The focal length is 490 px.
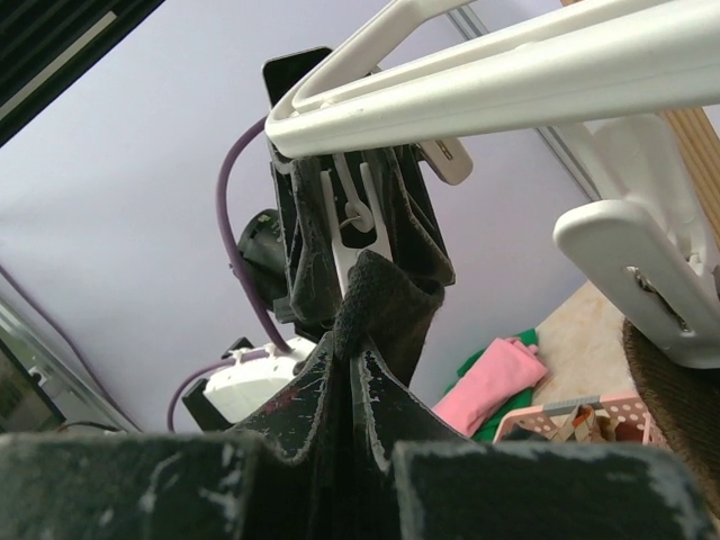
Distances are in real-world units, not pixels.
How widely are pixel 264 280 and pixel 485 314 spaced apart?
0.779 m

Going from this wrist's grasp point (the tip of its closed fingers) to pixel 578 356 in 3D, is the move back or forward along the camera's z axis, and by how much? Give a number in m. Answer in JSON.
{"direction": "forward", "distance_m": 0.658}

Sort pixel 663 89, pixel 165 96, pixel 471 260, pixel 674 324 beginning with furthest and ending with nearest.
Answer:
1. pixel 471 260
2. pixel 165 96
3. pixel 674 324
4. pixel 663 89

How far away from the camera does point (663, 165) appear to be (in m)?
0.091

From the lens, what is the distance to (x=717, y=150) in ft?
1.308

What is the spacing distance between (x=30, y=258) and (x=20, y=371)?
225mm

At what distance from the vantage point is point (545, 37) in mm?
79

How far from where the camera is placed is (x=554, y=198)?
3.269 feet

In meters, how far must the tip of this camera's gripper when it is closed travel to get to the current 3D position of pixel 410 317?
0.021

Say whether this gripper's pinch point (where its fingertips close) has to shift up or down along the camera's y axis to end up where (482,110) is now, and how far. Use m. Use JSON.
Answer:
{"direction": "up", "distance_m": 0.050}

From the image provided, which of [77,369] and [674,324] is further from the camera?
[77,369]

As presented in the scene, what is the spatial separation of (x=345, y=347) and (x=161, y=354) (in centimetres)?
93.0

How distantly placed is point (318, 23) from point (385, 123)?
0.893 meters

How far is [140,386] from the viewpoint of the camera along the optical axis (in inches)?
37.84

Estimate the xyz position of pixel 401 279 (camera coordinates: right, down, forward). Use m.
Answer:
(0.012, 0.003, 0.147)

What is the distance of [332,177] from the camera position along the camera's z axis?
16.4 cm

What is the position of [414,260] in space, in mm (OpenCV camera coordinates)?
(20, -3, 181)

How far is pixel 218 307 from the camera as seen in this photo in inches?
37.53

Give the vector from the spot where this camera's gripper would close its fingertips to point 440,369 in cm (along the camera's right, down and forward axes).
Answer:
(17.3, 18.9, 87.6)

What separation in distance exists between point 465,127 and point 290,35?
35.71 inches

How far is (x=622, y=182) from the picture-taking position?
93mm

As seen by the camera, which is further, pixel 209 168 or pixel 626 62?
pixel 209 168

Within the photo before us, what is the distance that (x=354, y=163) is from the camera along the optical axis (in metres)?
0.164

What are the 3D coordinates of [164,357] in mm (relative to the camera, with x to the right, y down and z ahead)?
(-385, 172, 957)

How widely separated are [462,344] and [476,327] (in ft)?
0.149

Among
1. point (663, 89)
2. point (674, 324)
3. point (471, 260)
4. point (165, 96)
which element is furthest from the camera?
point (471, 260)
